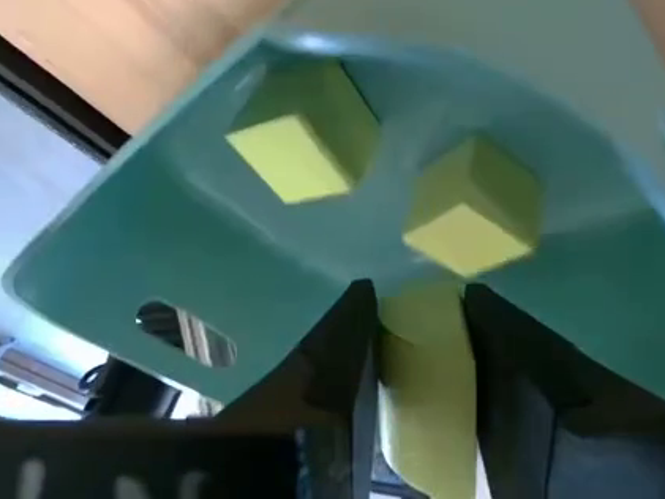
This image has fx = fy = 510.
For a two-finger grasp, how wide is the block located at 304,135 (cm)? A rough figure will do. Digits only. 4
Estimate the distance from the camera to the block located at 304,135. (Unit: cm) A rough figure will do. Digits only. 14
